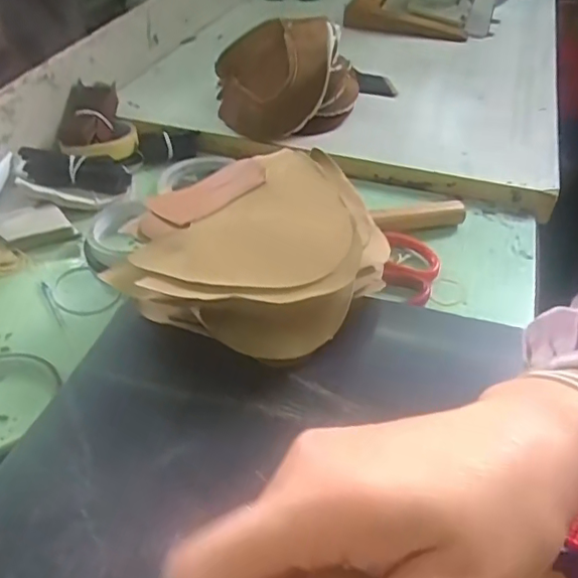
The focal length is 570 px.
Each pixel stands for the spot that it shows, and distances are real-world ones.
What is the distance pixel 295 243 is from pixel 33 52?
1.685 m

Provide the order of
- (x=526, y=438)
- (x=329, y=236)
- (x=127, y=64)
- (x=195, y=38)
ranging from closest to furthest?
(x=526, y=438)
(x=329, y=236)
(x=127, y=64)
(x=195, y=38)

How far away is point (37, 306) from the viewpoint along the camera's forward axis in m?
0.465

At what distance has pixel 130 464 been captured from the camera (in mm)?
337

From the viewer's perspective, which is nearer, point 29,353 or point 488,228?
point 29,353

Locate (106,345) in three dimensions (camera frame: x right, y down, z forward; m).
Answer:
(-0.127, 0.040, 0.399)

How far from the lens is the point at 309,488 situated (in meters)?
0.156

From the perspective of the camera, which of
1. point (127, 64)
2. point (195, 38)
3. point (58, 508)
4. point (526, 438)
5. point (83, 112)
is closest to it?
point (526, 438)

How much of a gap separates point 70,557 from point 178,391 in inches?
4.51

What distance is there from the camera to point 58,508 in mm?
319

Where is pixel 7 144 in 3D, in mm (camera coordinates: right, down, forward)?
(-276, -142, 562)

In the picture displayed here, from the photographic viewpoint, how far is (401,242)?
1.737ft

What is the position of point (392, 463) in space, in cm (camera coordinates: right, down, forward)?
(3.0, 5.1, 16.6)

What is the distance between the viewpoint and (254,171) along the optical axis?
463mm

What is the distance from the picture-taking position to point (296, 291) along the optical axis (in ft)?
1.227

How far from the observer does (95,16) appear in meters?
1.594

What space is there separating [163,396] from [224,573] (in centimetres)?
23.4

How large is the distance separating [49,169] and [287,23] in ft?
0.947

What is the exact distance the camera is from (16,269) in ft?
1.634

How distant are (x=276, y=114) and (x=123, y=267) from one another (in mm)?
268

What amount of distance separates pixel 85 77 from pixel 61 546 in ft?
1.675

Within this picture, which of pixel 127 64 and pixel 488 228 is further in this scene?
pixel 127 64

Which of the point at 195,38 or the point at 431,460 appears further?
the point at 195,38
